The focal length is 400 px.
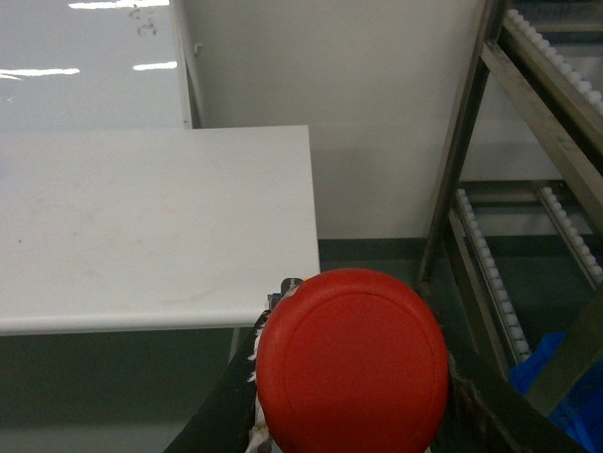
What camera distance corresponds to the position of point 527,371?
0.816m

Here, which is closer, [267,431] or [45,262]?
[267,431]

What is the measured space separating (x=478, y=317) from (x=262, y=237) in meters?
0.704

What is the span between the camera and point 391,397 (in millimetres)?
66

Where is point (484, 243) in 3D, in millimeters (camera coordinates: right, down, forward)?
(540, 52, 1159)

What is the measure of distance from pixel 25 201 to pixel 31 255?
6.06 inches

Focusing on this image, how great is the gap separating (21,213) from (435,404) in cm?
73.7

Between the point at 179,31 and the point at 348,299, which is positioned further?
the point at 179,31

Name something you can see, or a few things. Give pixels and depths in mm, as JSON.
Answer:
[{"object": "red button", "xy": [351, 367], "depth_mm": 66}]

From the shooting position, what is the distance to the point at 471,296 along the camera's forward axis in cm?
105.6

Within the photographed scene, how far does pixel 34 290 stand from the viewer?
0.511 metres

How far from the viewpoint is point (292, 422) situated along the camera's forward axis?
63mm

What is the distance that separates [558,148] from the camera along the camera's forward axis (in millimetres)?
629

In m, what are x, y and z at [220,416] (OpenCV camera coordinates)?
(-0.013, 0.031, 0.064)

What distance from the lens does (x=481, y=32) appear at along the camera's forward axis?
2.835 feet

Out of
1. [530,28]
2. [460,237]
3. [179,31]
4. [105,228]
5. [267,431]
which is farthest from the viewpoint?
[460,237]

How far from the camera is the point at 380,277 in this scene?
2.86 inches
